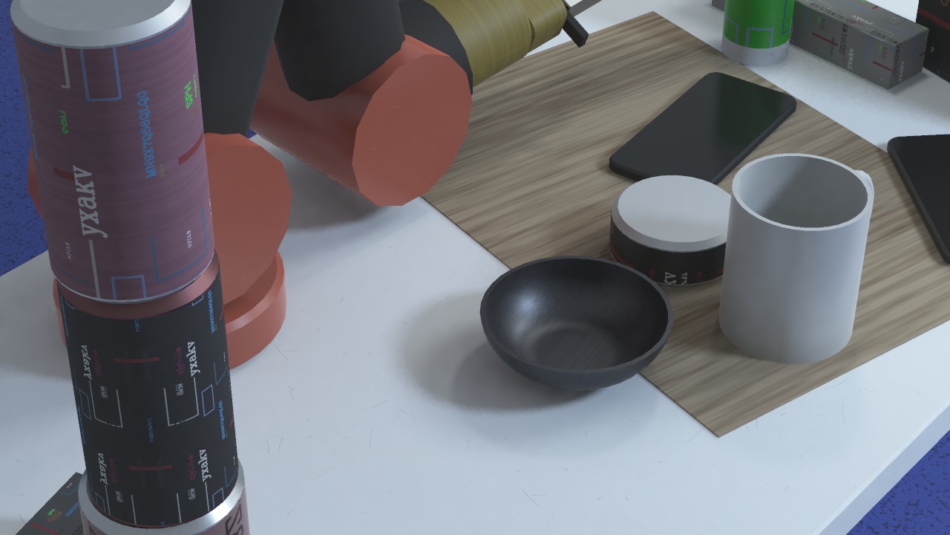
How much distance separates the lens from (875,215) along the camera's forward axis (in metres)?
1.257

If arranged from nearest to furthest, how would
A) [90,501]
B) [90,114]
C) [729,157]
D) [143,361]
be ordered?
[90,114] < [143,361] < [90,501] < [729,157]

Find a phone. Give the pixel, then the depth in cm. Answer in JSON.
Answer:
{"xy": [705, 131], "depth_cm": 132.8}

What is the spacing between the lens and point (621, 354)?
1.129 meters

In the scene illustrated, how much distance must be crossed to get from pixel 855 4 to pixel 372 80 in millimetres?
444

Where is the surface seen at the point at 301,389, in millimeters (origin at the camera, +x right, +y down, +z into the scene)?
(-103, 73, 1109)

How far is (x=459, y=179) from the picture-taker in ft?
4.236

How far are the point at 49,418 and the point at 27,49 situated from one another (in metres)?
0.452

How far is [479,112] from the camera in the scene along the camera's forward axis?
1.363 m

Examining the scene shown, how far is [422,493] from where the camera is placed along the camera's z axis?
40.82 inches

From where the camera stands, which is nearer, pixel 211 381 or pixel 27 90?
pixel 27 90

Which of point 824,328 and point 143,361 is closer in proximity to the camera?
point 143,361

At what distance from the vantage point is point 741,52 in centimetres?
141.8

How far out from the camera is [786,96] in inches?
53.82

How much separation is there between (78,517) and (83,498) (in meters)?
0.151

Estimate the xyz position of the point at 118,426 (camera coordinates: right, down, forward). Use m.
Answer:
(-0.148, 0.066, 0.770)

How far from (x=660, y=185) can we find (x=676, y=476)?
0.803 feet

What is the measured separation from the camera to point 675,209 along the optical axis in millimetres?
1200
